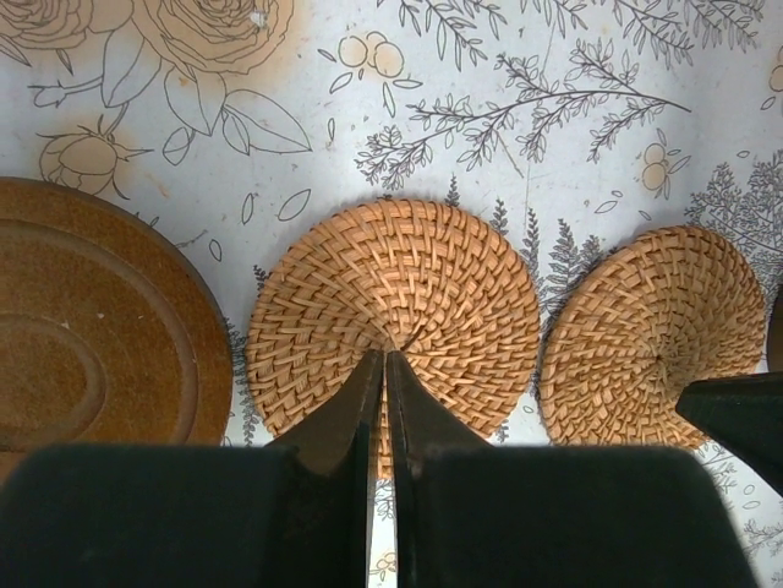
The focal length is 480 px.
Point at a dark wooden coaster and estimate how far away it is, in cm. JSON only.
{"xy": [115, 354], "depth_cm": 13.0}
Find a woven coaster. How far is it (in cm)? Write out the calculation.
Position in the image: (414, 276)
Edge pixels: (252, 317), (537, 317)
Apparent size = 537 - 252 = 285 px
Real size ≈ 9.4 cm
Distance from the camera = focal length × real size / apparent size = 480 × 9.4 / 285 = 15.8 cm
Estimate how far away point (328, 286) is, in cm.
14.3
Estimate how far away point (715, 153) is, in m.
0.175
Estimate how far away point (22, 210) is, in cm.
11.2
